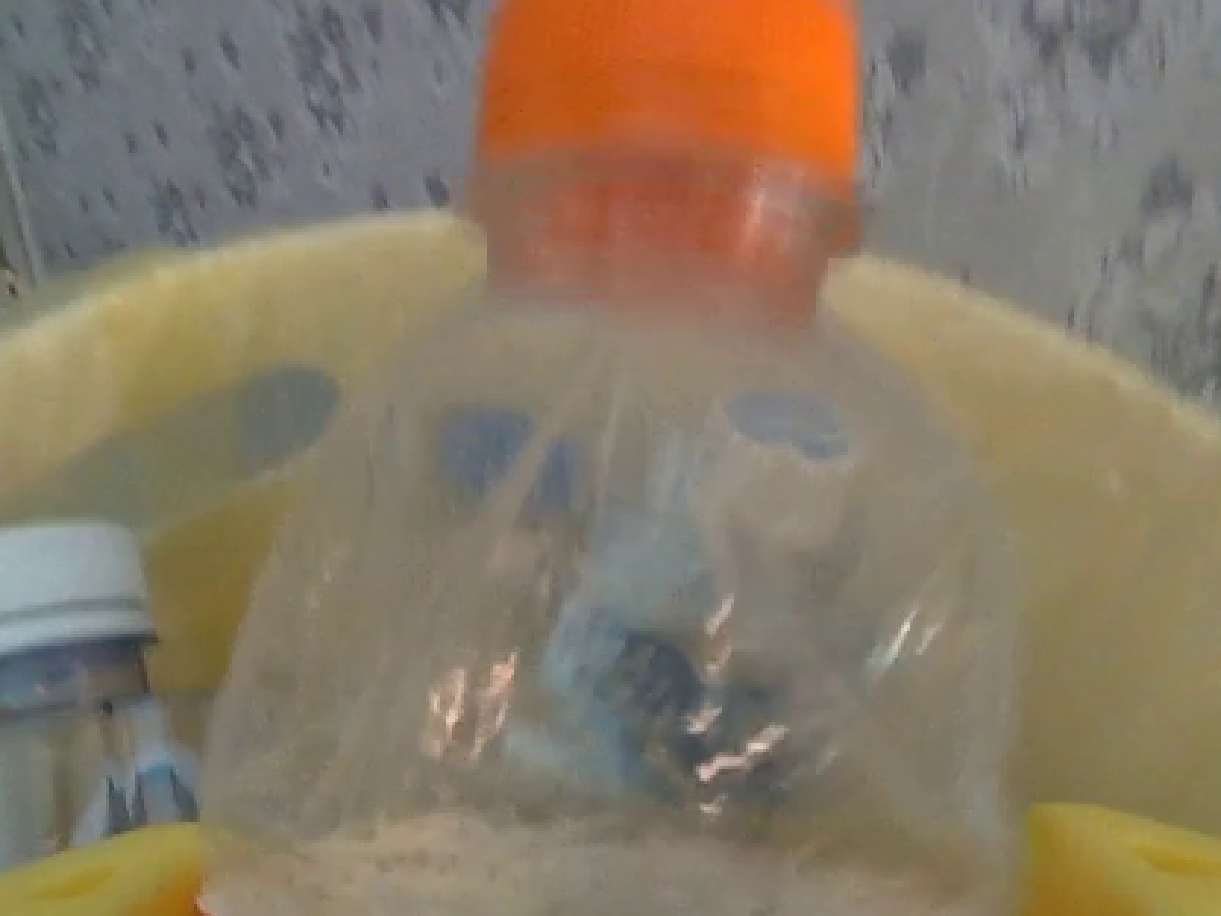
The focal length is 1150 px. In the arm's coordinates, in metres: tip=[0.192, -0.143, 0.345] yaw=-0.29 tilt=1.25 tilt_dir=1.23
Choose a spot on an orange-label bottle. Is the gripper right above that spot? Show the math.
Orange-label bottle: at (620, 700)
Spot straight below the gripper: (621, 869)
Error right in the picture: about -0.003 m
Error up in the picture: about 0.000 m
Picture right, in the arm's axes = (cos(yaw), sin(yaw)) = (cos(-0.29), sin(-0.29)) = (0.958, -0.286)
Picture up, in the arm's axes = (-sin(yaw), cos(yaw)) = (0.286, 0.958)
Move = error right * picture right + error up * picture up = -0.003 * (0.958, -0.286) + 0.000 * (0.286, 0.958) = (-0.003, 0.001) m
Target = tip + move = (0.192, -0.143) + (-0.003, 0.001) = (0.189, -0.142) m
Distance to move = sqrt((-0.003)^2 + 0.001^2) = 0.003 m
Lined up (within 0.02 m)? 0.003 < 0.02, so yes
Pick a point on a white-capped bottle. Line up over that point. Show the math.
White-capped bottle: at (33, 685)
Spot straight below the gripper: (621, 869)
Error right in the picture: about -0.079 m
Error up in the picture: about 0.054 m
Picture right, in the arm's axes = (cos(yaw), sin(yaw)) = (cos(-0.29), sin(-0.29)) = (0.958, -0.286)
Picture up, in the arm's axes = (-sin(yaw), cos(yaw)) = (0.286, 0.958)
Move = error right * picture right + error up * picture up = -0.079 * (0.958, -0.286) + 0.054 * (0.286, 0.958) = (-0.060, 0.074) m
Target = tip + move = (0.192, -0.143) + (-0.060, 0.074) = (0.132, -0.069) m
Distance to move = sqrt((-0.060)^2 + 0.074^2) = 0.095 m
Lined up already (within 0.02 m)? 0.095 >= 0.02, so no
